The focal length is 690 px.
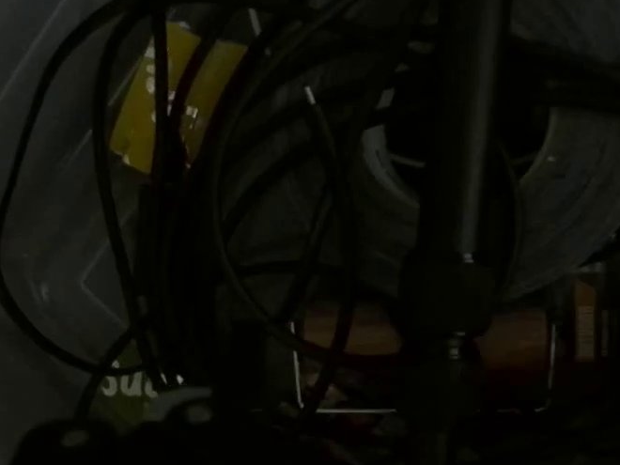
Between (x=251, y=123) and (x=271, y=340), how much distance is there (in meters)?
0.11

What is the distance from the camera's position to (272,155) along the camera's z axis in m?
0.30

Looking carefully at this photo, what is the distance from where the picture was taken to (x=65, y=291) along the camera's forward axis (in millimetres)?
372

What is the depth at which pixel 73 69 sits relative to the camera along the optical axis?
31.1cm

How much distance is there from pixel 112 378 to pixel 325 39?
21.6 cm

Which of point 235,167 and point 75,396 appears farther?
point 75,396

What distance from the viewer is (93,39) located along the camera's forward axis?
0.30 metres

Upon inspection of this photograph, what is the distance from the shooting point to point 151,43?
33.2 cm

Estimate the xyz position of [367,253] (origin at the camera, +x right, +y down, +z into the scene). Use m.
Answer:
(0.025, 0.009, 0.292)

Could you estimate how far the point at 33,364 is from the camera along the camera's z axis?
37.0 centimetres

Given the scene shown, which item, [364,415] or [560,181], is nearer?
[560,181]

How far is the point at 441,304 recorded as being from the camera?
23.2 centimetres

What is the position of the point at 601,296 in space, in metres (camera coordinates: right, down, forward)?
(0.142, 0.031, 0.333)

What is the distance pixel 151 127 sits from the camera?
341 mm

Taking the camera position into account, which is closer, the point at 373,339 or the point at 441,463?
the point at 441,463

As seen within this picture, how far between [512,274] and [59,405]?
0.804 ft

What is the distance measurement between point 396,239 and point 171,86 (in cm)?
13.4

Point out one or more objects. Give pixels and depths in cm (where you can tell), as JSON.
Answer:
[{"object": "black rod", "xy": [466, 122], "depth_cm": 23.3}, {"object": "cables", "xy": [169, 291]}, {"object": "collar", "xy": [451, 291], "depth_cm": 23.2}]
